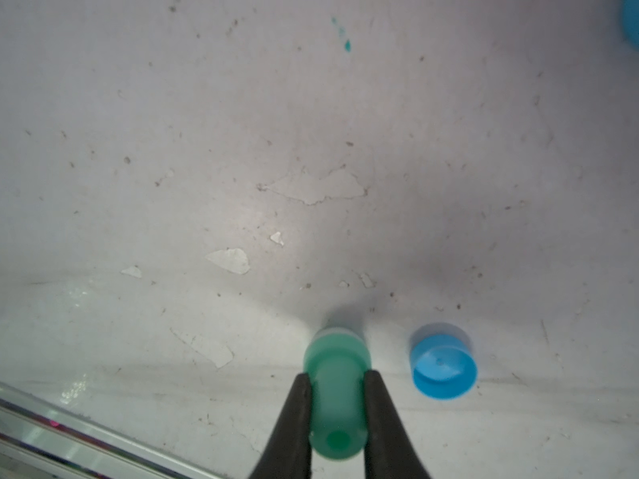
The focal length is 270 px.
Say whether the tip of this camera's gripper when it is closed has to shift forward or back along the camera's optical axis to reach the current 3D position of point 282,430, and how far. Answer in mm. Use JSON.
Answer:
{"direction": "back", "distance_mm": 26}

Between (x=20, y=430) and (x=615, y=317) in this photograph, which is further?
(x=20, y=430)

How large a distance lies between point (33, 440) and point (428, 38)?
11.46 inches

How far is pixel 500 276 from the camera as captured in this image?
0.10 meters

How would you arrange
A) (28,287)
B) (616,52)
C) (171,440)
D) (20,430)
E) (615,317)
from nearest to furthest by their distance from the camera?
1. (616,52)
2. (615,317)
3. (28,287)
4. (171,440)
5. (20,430)

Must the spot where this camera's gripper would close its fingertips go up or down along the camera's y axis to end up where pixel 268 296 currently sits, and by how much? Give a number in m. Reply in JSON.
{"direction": "up", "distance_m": 0.026}

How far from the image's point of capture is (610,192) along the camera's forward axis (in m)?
0.09

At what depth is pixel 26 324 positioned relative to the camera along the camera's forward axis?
0.14m

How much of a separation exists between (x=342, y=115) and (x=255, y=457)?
0.17 metres

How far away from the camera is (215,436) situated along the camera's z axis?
15.2cm

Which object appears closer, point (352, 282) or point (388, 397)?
point (388, 397)

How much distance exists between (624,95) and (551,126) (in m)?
0.02

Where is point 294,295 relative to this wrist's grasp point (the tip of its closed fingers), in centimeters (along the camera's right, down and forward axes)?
(-1.7, -2.6, 2.1)

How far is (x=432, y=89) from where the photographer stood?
0.09 metres

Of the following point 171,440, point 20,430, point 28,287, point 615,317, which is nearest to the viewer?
point 615,317

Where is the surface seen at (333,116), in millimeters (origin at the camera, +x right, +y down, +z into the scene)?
(5, -40, 92)

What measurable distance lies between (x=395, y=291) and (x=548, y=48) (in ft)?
0.29

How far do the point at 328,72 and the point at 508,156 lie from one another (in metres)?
0.07

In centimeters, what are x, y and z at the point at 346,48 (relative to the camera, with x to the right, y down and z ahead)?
(0.9, -5.7, 8.5)

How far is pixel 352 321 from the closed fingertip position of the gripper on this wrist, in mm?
27

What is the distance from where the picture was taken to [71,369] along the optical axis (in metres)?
0.15

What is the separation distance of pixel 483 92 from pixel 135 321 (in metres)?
0.17

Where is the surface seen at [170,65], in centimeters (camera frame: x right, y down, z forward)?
(-5.1, -5.6, 9.4)

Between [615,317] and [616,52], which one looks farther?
[615,317]

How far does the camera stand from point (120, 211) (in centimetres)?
11.5

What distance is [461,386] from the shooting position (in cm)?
11.2

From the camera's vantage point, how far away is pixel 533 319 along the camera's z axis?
10.5 cm
